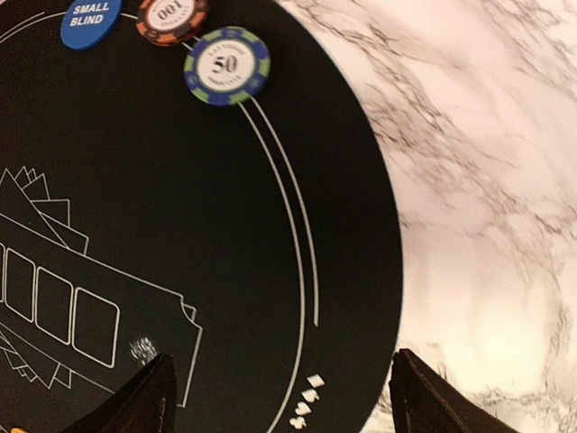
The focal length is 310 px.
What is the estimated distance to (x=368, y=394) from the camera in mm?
154

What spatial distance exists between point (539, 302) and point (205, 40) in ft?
0.825

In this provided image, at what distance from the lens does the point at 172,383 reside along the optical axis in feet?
0.293

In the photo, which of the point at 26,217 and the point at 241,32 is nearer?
the point at 241,32

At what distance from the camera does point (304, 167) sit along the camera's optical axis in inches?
5.86

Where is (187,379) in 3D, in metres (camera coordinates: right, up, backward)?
(-0.054, -0.095, -0.156)

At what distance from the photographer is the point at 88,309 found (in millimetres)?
157

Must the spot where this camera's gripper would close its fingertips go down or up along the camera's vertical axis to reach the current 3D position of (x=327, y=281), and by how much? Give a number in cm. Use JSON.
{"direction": "up", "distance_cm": 1.8}

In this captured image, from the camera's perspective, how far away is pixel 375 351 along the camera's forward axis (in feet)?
0.500

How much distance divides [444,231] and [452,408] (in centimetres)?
11.0

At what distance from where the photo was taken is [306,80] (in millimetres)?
147

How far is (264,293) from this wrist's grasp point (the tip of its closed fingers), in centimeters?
6.1

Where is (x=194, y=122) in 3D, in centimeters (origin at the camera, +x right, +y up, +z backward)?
(-4.4, 4.7, -14.9)

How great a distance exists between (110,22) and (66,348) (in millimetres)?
210

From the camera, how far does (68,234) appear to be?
0.508ft

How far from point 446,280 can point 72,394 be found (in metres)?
0.256

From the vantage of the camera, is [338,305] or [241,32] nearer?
[241,32]

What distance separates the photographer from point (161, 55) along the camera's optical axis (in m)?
0.148

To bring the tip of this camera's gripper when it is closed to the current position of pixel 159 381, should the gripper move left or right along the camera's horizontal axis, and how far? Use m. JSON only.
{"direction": "left", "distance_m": 0.037}

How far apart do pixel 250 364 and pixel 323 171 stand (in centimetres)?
10.8

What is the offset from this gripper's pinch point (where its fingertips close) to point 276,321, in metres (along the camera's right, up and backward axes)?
(-0.003, -0.003, -0.059)

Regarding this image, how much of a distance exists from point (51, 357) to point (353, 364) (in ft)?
0.658

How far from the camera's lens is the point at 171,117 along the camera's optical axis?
0.490 ft

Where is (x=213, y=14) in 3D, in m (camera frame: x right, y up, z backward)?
(-0.038, 0.111, -0.146)
